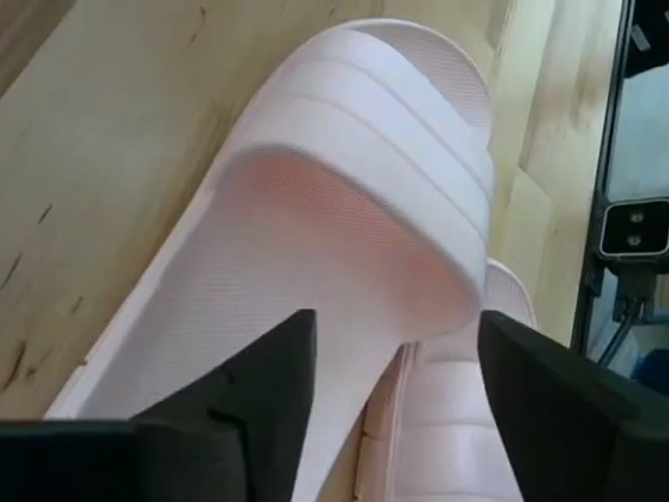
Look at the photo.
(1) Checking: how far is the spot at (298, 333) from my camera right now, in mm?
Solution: About 90 mm from the camera.
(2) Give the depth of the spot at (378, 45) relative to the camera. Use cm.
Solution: It's 15.3 cm away.
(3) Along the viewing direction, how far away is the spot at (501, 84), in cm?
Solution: It's 27.8 cm away.
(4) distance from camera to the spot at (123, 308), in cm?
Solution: Looks like 14.7 cm.
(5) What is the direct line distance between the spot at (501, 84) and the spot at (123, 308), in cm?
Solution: 24.9 cm
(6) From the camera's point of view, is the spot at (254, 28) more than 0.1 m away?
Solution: Yes.
